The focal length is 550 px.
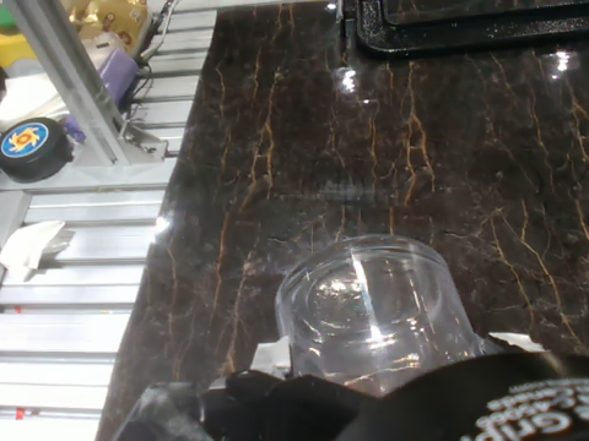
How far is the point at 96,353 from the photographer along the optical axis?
1.434 feet

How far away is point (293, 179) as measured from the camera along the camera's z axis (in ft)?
1.714

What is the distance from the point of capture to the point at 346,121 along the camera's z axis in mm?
562

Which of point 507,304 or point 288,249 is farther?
point 288,249

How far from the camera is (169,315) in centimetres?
44.7

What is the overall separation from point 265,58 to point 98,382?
0.413m

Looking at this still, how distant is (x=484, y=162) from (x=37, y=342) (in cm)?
41.1

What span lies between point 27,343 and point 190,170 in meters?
0.214

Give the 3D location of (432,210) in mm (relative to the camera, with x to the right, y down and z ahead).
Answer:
(117, -9, 472)

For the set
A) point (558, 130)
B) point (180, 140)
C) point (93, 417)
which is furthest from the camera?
point (180, 140)

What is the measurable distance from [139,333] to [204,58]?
1.240ft

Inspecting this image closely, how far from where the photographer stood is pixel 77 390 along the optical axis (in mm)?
419

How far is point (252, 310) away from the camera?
43.7 cm

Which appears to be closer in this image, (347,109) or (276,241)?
(276,241)

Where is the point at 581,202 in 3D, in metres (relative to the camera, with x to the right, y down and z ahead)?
(0.231, -0.014, 0.453)

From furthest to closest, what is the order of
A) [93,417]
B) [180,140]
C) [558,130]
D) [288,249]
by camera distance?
[180,140], [558,130], [288,249], [93,417]

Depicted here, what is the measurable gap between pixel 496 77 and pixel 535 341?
295mm

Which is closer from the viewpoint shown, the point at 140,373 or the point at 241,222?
the point at 140,373

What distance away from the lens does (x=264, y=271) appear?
45.9cm

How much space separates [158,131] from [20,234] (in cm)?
17.7

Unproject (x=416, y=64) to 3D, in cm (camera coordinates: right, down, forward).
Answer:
(13.2, -16.9, 60.3)

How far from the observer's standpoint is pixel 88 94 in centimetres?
50.8

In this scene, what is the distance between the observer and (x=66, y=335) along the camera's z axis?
0.454 m
